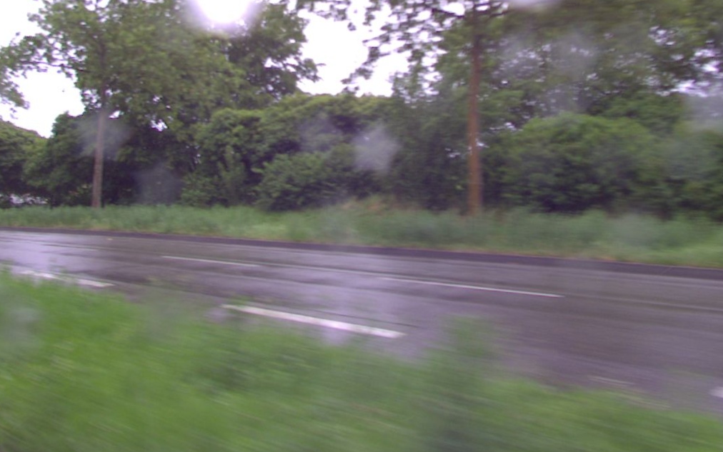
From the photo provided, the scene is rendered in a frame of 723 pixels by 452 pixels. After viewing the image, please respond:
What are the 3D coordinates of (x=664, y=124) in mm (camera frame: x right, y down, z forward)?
(10767, -3520, 25439)

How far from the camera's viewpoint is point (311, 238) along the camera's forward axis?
17.3 m

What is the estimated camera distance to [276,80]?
40209 millimetres

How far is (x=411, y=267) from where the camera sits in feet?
49.9

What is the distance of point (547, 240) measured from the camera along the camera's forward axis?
13.5m

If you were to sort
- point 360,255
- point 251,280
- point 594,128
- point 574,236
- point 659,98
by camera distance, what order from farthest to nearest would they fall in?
point 659,98 → point 594,128 → point 360,255 → point 574,236 → point 251,280

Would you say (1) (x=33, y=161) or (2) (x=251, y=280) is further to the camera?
(1) (x=33, y=161)

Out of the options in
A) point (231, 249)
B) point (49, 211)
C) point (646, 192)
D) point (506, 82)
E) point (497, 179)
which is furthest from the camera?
point (49, 211)

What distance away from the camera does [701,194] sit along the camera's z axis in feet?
61.4

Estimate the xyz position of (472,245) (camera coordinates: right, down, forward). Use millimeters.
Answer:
(2253, 371, 14546)

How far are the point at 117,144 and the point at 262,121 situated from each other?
11.0m

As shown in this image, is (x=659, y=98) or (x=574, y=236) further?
(x=659, y=98)

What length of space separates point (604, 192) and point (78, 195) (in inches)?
1372

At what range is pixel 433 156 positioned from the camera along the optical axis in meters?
24.9

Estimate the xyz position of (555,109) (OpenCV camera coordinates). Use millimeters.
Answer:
(7312, -4270, 26806)

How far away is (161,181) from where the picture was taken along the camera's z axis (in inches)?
1784

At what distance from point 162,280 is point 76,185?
103ft

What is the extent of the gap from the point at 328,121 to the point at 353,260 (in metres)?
18.1

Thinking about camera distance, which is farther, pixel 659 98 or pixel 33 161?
pixel 33 161

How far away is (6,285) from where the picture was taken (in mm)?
8517

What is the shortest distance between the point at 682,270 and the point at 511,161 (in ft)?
42.9

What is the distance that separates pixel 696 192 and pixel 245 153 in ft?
67.9

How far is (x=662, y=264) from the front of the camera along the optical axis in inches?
451
